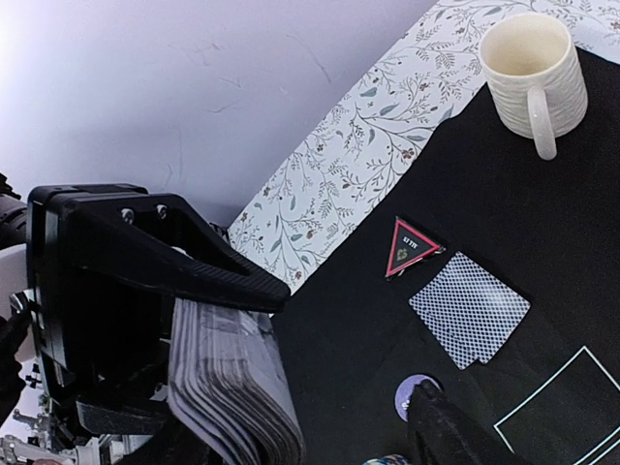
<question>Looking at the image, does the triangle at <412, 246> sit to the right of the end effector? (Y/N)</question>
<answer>Y</answer>
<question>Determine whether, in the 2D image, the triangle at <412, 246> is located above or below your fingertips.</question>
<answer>above</answer>
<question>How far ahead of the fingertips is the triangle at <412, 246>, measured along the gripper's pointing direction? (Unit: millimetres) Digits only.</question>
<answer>217</answer>
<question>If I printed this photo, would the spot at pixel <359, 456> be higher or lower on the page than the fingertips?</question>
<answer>lower</answer>
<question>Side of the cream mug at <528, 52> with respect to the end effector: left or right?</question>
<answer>right</answer>
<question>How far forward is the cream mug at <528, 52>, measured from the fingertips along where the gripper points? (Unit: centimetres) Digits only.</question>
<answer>23.8</answer>
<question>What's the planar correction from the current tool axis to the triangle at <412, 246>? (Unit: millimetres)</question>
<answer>right by 99 and down by 61</answer>
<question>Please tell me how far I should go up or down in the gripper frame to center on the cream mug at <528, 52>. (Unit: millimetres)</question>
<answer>up by 144</answer>
